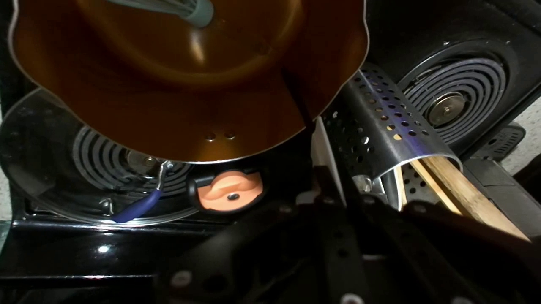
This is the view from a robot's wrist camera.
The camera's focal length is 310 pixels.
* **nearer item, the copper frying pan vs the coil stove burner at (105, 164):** The copper frying pan.
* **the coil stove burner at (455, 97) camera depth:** 19.4 inches.
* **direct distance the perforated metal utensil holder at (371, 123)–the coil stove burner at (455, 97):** 9.8 inches.
